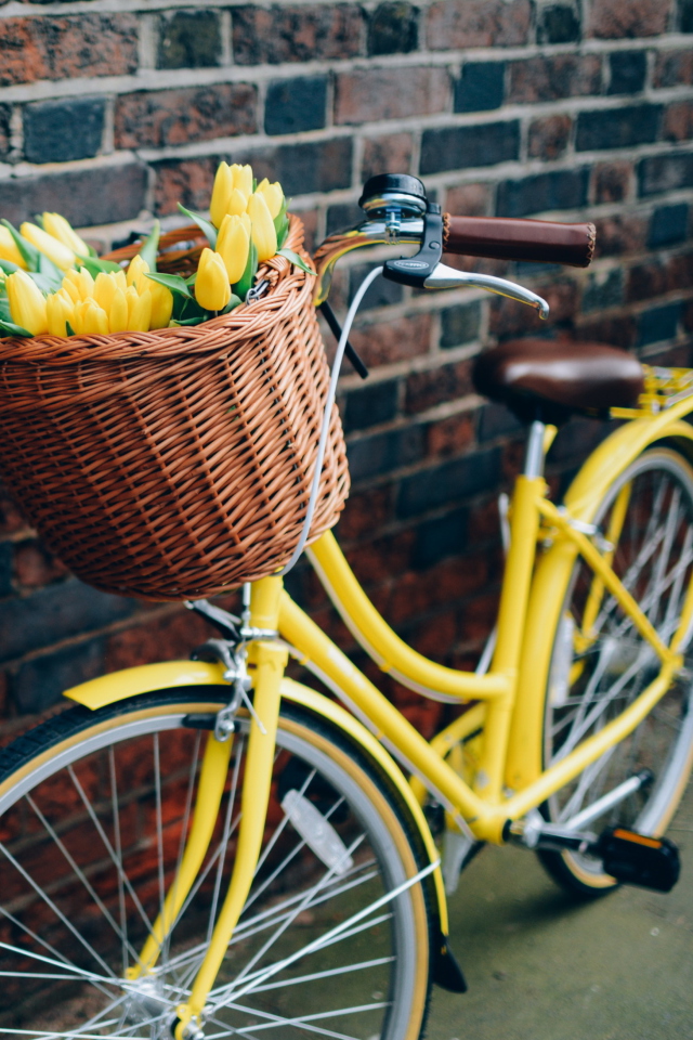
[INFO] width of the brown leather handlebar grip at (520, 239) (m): 0.03
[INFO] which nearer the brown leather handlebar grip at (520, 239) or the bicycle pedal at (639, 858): brown leather handlebar grip
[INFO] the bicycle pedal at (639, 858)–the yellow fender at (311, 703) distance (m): 0.55
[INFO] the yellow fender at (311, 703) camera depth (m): 1.49
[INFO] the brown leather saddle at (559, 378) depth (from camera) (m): 1.71
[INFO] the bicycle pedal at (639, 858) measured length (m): 0.10
